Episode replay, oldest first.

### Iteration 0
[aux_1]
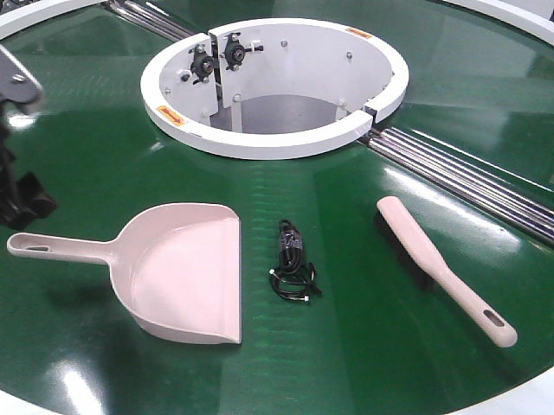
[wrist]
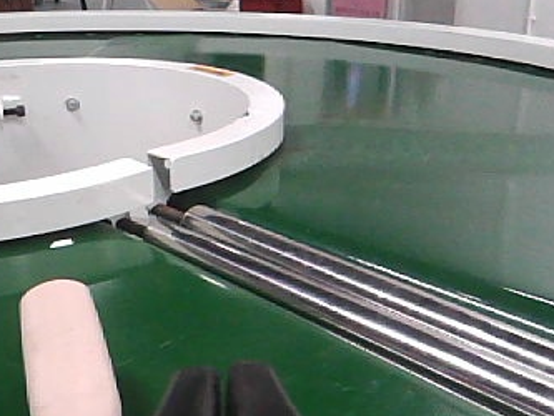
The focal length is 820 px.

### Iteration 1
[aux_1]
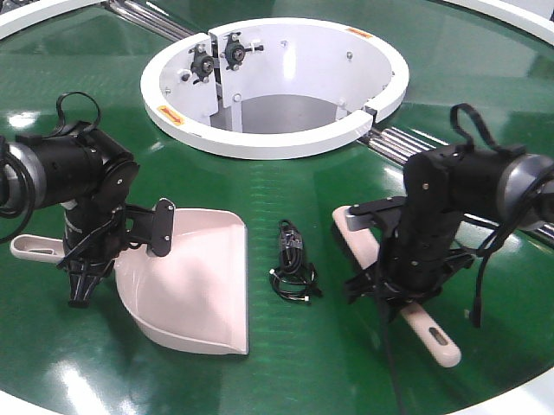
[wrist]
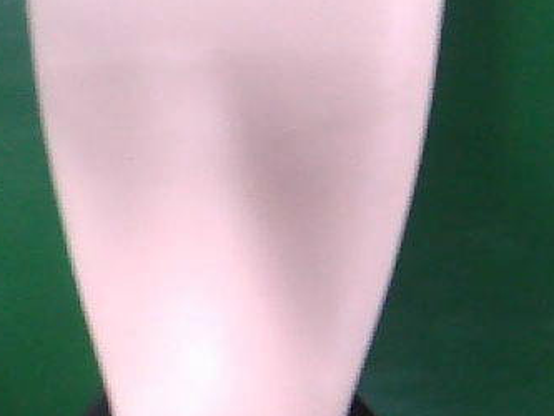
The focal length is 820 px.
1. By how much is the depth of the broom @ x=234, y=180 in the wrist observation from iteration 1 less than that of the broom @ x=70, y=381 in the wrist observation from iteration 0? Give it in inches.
10.2 inches
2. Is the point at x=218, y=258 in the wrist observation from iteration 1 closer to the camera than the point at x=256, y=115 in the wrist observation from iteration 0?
Yes
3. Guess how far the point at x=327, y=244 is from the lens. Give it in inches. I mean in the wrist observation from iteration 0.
Around 25.4 inches
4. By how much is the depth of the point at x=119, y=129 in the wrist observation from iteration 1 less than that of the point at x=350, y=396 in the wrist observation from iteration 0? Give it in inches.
14.1 inches
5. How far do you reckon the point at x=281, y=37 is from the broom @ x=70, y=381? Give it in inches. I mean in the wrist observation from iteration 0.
Around 51.7 inches
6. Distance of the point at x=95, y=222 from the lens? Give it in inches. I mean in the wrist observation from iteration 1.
Around 3.4 inches
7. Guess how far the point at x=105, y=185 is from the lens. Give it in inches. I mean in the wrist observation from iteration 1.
Around 3.4 inches
